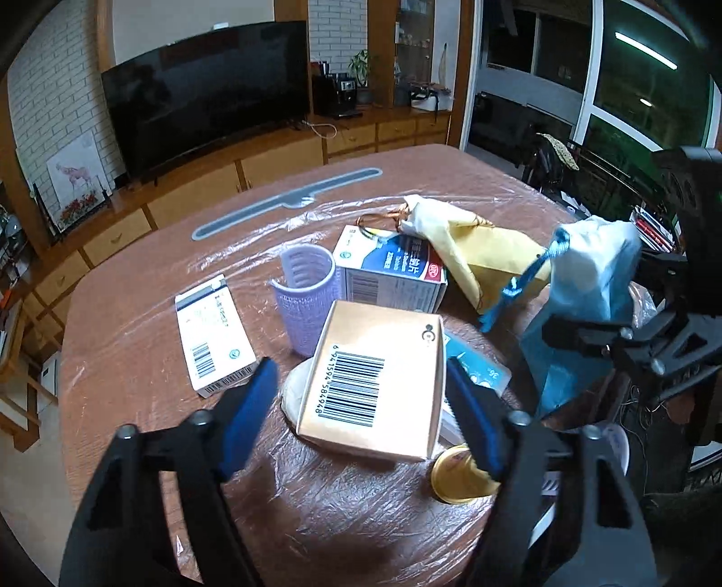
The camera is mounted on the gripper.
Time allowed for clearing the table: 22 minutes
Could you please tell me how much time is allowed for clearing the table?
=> 22 minutes
In the actual world, the plastic-covered table seen at (136, 325) is how far from the gold lid seen at (460, 479), in cm?
=> 27.8 centimetres
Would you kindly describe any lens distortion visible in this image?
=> Wide-angle, fisheye-like curvature
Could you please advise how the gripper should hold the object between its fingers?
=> Grip opposite sides gently, without crushing
Has the gold lid seen at (460, 479) got more than 20 centimetres of space between it and the camera? True or false?
=> false
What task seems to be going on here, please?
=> A gripper appears to be picking up or placing a small box on a cluttered table.
